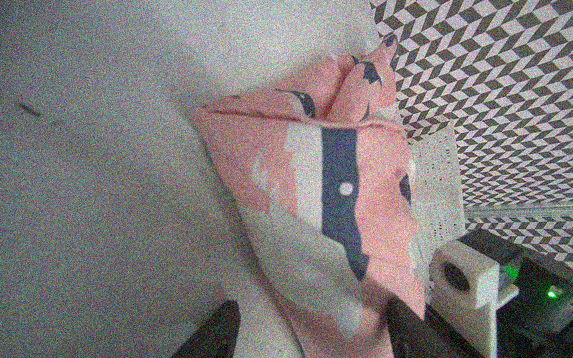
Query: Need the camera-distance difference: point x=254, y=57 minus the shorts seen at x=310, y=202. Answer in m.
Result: It's 0.043m farther away.
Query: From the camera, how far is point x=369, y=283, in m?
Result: That's 0.085m.
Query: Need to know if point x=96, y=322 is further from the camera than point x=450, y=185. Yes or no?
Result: No
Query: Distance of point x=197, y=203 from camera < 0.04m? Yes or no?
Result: No
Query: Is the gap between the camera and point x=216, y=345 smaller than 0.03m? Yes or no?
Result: No
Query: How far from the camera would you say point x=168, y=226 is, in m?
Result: It's roughly 0.080m from the lens.
